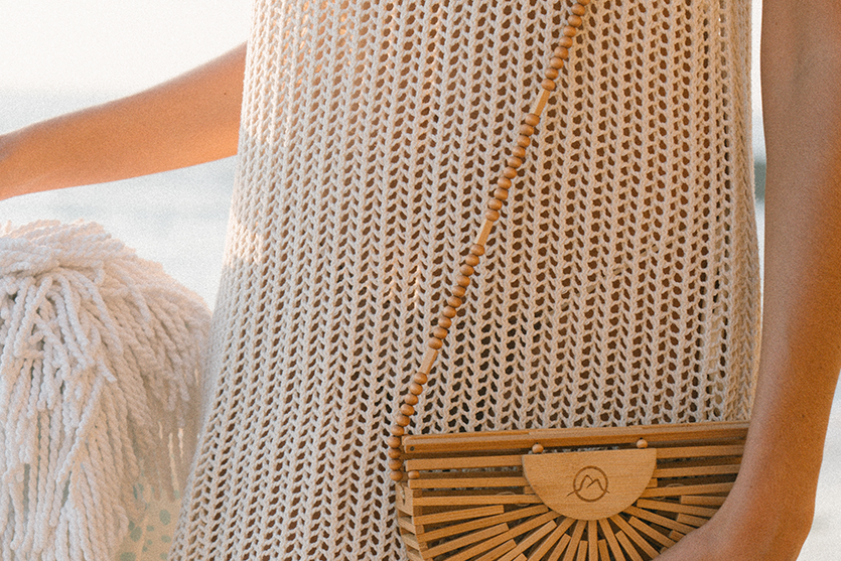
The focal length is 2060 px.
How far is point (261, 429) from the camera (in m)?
1.359
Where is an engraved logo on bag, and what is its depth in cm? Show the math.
Pixel: (588, 479)
Edge pixels: (527, 481), (653, 475)
Size in pixels = sqrt((653 - 527)^2 + (481 - 475)^2) = 126 px
Actual size: about 7.9 cm
Distance from the camera = focal length * actual size / size in pixels = 2060 * 7.9 / 126 = 129.2 cm
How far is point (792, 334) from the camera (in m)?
1.299
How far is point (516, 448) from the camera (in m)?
1.296
